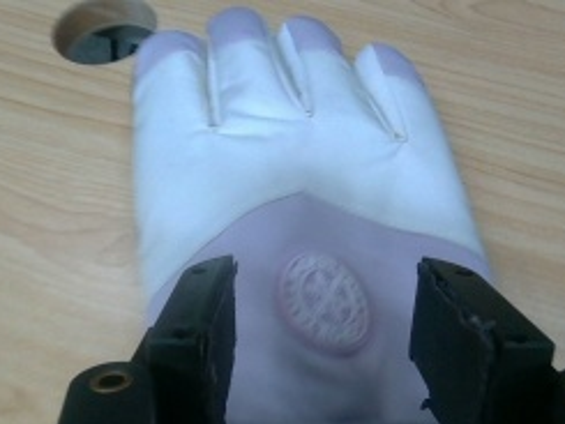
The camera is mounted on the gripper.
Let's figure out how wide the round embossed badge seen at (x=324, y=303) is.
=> 2.0 centimeters
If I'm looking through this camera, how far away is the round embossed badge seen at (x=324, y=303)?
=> 11.1 centimeters
